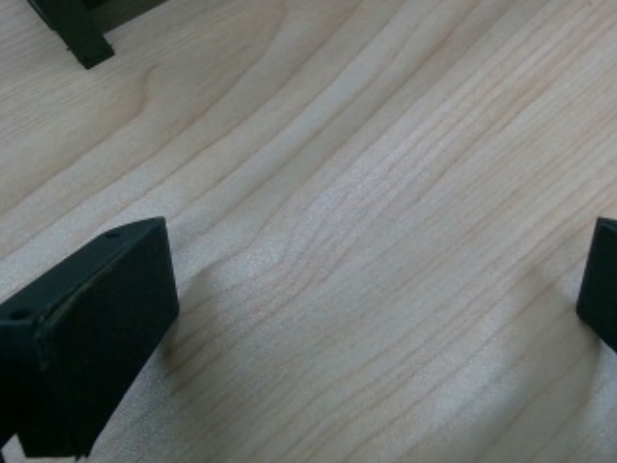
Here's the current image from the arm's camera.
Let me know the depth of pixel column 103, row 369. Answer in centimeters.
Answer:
7.1 centimeters
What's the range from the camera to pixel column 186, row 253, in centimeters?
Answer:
11.4 centimeters
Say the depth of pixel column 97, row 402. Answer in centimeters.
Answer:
7.0 centimeters
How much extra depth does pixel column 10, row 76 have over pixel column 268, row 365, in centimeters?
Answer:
4.5 centimeters
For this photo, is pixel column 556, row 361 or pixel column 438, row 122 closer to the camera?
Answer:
pixel column 556, row 361
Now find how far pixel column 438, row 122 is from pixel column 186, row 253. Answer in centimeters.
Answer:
8.4 centimeters
